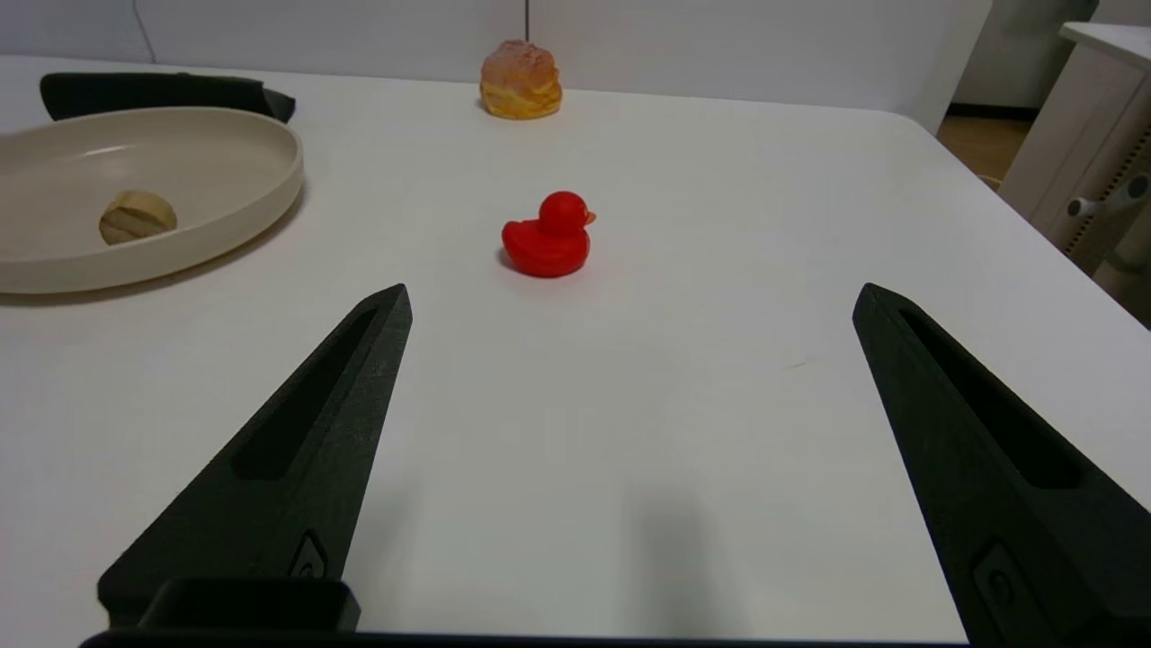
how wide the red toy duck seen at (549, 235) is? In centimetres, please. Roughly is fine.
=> 5 cm
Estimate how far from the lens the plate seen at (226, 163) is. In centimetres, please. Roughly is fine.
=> 42 cm
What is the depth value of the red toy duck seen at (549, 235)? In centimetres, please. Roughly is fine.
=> 34 cm
